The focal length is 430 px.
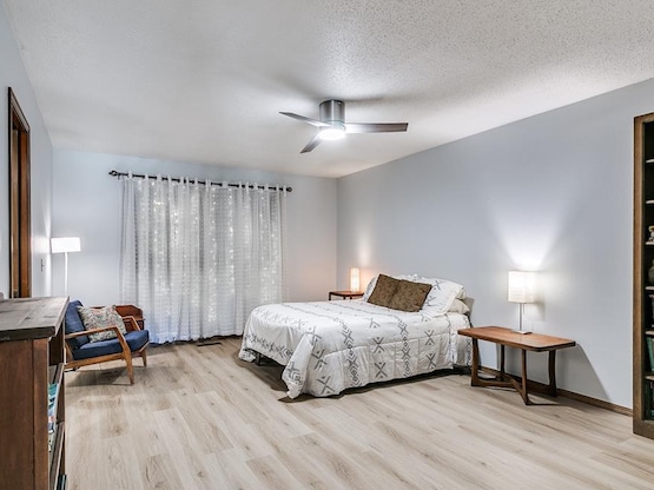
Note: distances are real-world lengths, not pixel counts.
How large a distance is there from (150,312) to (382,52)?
457 cm

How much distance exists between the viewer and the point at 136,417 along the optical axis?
332cm

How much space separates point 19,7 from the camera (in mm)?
2237

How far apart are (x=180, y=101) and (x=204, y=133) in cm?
98

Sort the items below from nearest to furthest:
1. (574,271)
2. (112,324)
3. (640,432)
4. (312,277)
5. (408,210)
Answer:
1. (640,432)
2. (574,271)
3. (112,324)
4. (408,210)
5. (312,277)

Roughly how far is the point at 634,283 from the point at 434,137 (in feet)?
8.12

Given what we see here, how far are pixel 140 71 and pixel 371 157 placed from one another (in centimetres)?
324

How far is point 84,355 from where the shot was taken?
398cm

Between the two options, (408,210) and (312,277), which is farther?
(312,277)

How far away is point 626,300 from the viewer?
3308mm

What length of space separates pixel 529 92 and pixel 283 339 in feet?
9.89

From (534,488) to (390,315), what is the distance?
2.26 metres

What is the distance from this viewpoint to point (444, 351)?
444cm

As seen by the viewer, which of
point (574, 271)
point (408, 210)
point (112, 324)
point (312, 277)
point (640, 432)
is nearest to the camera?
point (640, 432)

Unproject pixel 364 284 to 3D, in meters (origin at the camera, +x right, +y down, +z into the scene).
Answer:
(0.57, 0.60, 6.48)

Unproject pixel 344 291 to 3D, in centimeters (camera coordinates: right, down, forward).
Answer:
(29, 75, 692)

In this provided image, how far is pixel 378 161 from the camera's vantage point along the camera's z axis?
597 cm

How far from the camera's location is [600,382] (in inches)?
136

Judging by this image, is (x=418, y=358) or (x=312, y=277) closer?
(x=418, y=358)

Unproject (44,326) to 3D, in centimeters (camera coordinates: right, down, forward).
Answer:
(-71, 21, 110)

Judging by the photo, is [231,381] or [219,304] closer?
[231,381]

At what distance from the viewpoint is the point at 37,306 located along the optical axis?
148 centimetres

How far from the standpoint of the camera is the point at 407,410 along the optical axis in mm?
3456
